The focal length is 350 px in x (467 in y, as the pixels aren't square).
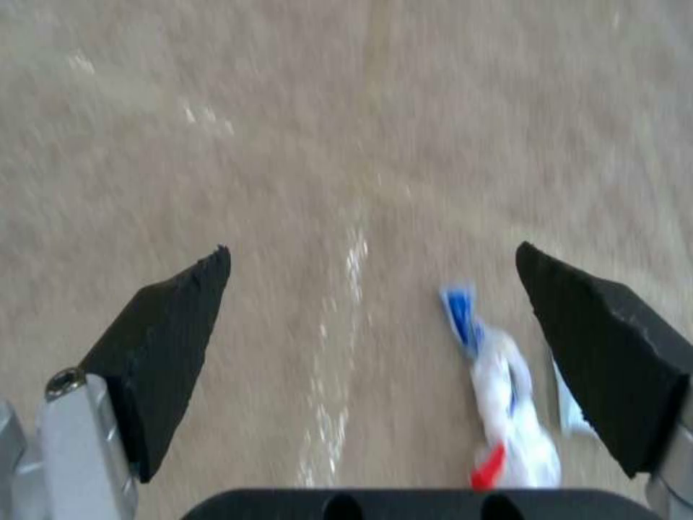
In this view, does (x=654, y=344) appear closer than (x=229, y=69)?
Yes

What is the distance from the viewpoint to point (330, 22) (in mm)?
562

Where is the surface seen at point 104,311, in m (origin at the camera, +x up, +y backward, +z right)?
(-0.035, -0.332, -0.232)

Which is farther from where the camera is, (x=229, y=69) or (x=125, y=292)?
(x=229, y=69)

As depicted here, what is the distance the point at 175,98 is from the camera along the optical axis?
43.8 cm

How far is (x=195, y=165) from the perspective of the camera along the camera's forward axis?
41.2cm

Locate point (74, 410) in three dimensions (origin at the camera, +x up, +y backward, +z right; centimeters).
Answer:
(-2.0, -6.4, -5.0)

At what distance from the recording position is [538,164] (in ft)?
1.82

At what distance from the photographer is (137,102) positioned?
0.42 metres

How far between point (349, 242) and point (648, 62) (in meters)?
0.80

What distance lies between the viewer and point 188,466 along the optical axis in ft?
1.00

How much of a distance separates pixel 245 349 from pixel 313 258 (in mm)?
108

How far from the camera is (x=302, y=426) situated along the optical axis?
340 mm

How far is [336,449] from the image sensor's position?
34.2cm

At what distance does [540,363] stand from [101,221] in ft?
1.67

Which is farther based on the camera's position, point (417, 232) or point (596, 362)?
point (417, 232)

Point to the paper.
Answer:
(509, 404)

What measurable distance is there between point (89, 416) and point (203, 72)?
1.555 ft
